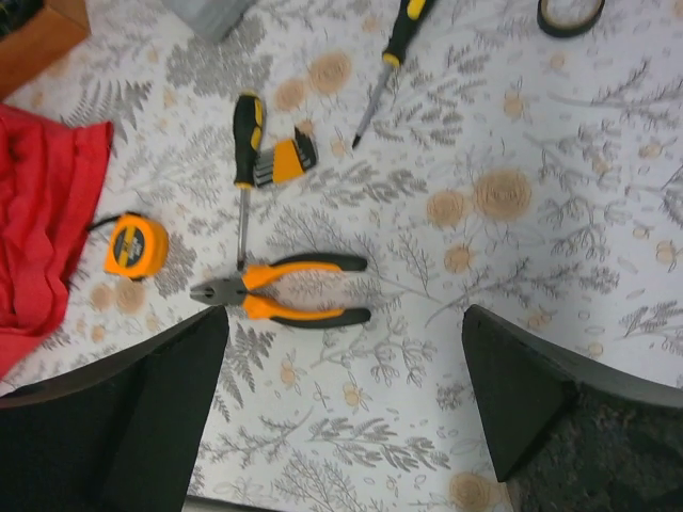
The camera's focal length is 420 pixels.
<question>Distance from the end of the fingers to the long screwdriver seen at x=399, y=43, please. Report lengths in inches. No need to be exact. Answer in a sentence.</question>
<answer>From the fingertips, the distance to the long screwdriver seen at x=399, y=43 comes to 10 in.</answer>
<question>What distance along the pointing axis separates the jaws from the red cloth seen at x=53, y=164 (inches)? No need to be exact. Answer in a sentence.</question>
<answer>The gripper's remaining advance to be level with the red cloth seen at x=53, y=164 is 11 in.</answer>
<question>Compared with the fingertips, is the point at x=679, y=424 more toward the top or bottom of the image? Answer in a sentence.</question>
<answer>The point at x=679, y=424 is nearer the bottom of the image than the fingertips.</answer>
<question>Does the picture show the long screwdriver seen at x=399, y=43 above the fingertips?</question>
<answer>Yes.</answer>
